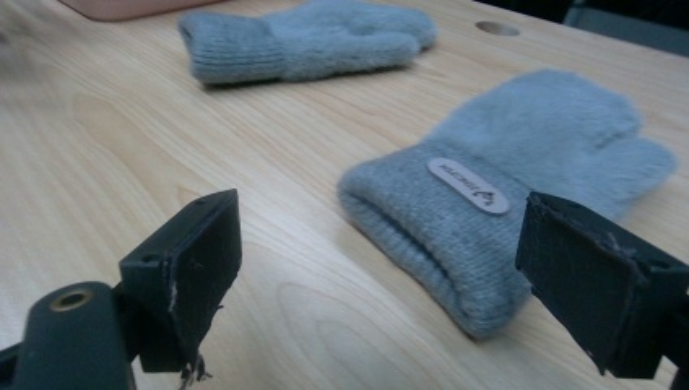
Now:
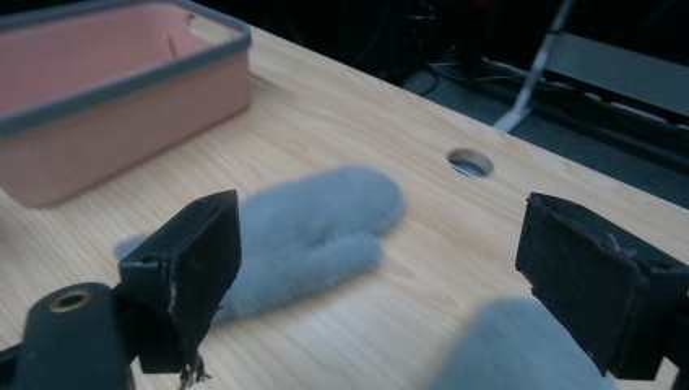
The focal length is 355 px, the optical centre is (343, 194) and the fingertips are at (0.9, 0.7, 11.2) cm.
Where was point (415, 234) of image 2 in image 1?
[446, 58]
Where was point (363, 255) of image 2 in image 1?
[400, 45]
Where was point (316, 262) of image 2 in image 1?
[358, 41]
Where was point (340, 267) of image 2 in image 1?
[381, 48]
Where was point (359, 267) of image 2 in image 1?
[396, 60]
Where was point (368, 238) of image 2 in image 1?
[404, 35]
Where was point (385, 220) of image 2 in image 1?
[419, 33]
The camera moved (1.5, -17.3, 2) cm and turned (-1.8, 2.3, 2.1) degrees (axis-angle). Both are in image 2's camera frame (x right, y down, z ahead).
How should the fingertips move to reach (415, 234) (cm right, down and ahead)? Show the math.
In image 1: (446, 58)
Lens distortion: small
With the camera's turn undone = (446, 58) rotated by (1.8, -2.3, -2.1) degrees = (427, 43)
Disparity in y = 43 - 234 = -191 px
Pixels from centre = 43 - 194 = -151 px
Depth = (focal length * move down - pixels from centre * move ahead) / disparity = (355 * (-17.3) - (-151) * 2) / (-191) = (-6141.5 - (-302)) / (-191) = -5839.5 / (-191) = 30.6 cm
Right of the camera = (x - centre x) * depth / focal length = (415 - 343) * 30.6 / 355 = 6.2 cm
Down from the camera = (y - centre y) * depth / focal length = (234 - 194) * 30.6 / 355 = 3.4 cm
From the fingertips = (right, down, depth) - fingertips = (6.2, 3.4, 30.6) - (0.9, 0.7, 11.2) = (5.3, 2.7, 19.4) cm
Between the fingers? no
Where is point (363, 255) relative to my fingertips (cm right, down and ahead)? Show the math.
In image 1: (400, 45)
Lens distortion: small
With the camera's turn undone = (400, 45) rotated by (1.8, -2.3, -2.1) degrees = (380, 31)
Disparity in y = 31 - 255 = -224 px
Pixels from centre = 31 - 194 = -163 px
Depth = (focal length * move down - pixels from centre * move ahead) / disparity = (355 * (-17.3) - (-163) * 2) / (-224) = (-6141.5 - (-326)) / (-224) = -5815.5 / (-224) = 26.0 cm
Right of the camera = (x - centre x) * depth / focal length = (363 - 343) * 26.0 / 355 = 1.5 cm
Down from the camera = (y - centre y) * depth / focal length = (255 - 194) * 26.0 / 355 = 4.5 cm
From the fingertips = (right, down, depth) - fingertips = (1.5, 4.5, 26.0) - (0.9, 0.7, 11.2) = (0.6, 3.8, 14.8) cm
Between the fingers? no
